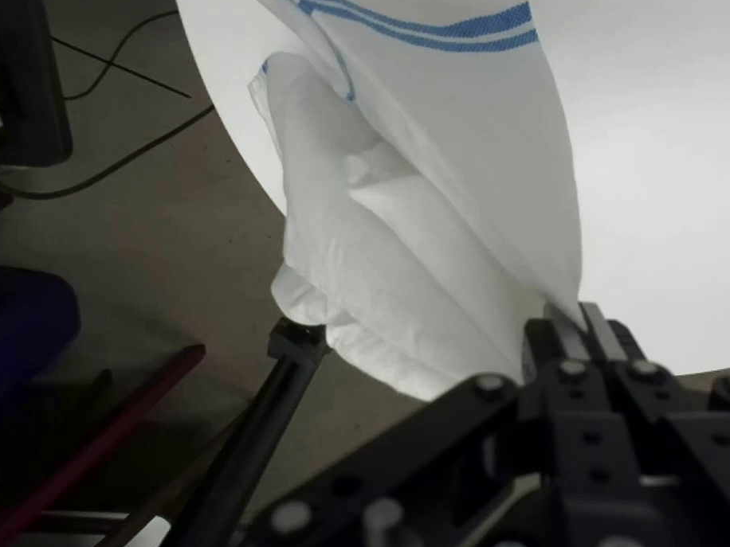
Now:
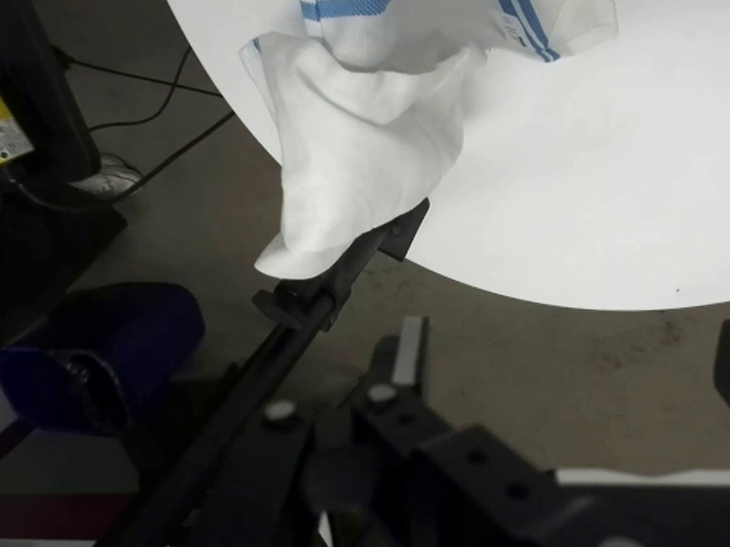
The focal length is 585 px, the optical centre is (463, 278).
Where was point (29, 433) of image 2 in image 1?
out of view
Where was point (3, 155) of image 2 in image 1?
out of view
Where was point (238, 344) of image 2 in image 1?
[117, 350]
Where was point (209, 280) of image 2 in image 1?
[97, 276]
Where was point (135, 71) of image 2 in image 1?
[58, 40]
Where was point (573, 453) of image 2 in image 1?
hidden
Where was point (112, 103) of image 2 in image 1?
hidden
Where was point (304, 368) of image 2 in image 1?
[190, 384]
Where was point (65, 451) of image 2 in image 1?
out of view
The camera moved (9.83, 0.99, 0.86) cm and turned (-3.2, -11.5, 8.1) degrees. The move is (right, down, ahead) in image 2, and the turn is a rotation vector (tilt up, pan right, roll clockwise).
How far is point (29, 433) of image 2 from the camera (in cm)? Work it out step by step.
Same point in image 1: out of view, so can't triangulate
Depth ≈ 157.8 cm
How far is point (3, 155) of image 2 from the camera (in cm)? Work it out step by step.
Same point in image 1: out of view, so can't triangulate
Depth ≈ 50.0 cm
